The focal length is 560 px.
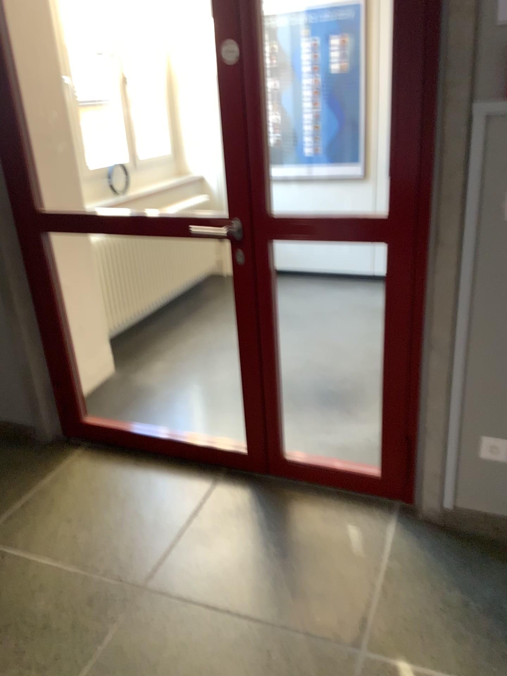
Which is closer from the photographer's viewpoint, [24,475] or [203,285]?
[24,475]

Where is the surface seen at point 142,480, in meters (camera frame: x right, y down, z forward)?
(-0.48, 0.62, 2.40)

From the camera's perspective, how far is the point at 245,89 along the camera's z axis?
180cm

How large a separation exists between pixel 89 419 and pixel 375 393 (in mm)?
1445

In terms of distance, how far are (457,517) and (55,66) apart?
2693 mm

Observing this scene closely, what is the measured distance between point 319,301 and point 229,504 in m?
2.34

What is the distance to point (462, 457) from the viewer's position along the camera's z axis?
6.43ft

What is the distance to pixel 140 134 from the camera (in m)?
4.36

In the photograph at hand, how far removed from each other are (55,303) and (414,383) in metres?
1.54

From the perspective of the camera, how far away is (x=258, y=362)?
218cm

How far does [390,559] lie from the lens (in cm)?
191

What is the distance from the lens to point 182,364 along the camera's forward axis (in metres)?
3.41

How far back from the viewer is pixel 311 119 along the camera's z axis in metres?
4.32

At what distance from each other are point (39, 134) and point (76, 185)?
17.1 inches

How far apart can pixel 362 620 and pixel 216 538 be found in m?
0.59

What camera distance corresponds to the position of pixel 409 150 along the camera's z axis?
5.55 feet

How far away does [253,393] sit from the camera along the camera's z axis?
2.25 metres

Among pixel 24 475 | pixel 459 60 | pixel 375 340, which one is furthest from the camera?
pixel 375 340

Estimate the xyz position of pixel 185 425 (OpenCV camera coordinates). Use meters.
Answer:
(-0.34, 0.44, 2.76)

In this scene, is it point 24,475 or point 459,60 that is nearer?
point 459,60

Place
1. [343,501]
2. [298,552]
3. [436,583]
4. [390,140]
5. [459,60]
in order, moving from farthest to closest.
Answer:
[343,501] → [298,552] → [436,583] → [390,140] → [459,60]

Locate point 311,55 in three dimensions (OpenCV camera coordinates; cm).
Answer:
(42, -207, 417)

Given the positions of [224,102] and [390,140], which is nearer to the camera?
[390,140]
